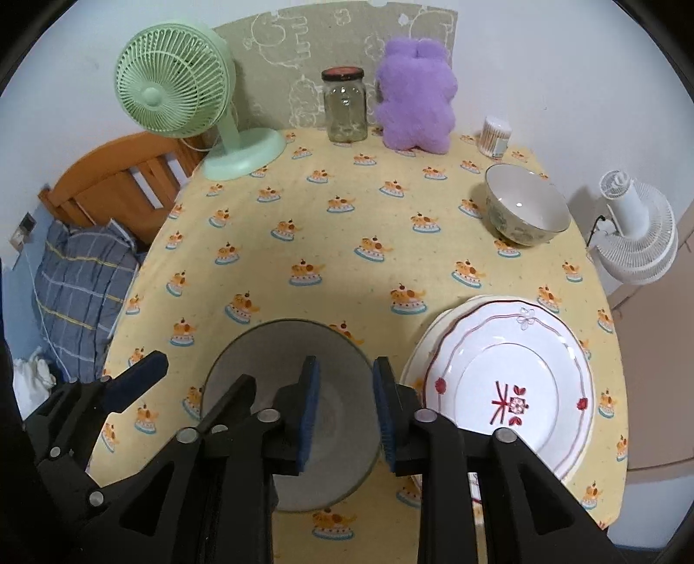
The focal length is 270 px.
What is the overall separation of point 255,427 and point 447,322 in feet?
0.614

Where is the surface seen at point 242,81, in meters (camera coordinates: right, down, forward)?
(-0.209, -0.440, 0.383)

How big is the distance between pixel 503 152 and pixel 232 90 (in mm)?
485

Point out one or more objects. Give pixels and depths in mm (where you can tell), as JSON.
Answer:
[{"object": "white fan", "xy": [638, 234]}, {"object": "purple plush", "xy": [416, 95], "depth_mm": 326}, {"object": "patterned bowl", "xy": [525, 213], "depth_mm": 301}, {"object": "cotton swab box", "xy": [495, 134], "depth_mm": 362}, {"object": "grey bowl", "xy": [277, 360]}, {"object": "green fan", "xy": [182, 87]}]

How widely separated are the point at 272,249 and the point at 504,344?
0.920 feet

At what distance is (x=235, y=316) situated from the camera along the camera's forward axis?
27.9 centimetres

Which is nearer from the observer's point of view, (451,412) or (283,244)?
(451,412)

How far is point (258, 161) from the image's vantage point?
16.30 inches

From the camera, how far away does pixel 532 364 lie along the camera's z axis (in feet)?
0.662

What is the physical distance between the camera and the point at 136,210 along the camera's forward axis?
67.2cm

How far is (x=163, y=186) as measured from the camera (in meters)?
0.592

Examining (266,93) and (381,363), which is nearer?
(381,363)

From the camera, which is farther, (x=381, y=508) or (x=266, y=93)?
(x=266, y=93)

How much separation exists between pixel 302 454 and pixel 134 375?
120mm

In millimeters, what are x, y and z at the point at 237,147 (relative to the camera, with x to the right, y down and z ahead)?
(-204, -283, 419)

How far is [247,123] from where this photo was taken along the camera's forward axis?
479 millimetres

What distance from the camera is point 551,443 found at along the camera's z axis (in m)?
0.159

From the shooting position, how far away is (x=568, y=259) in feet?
0.941
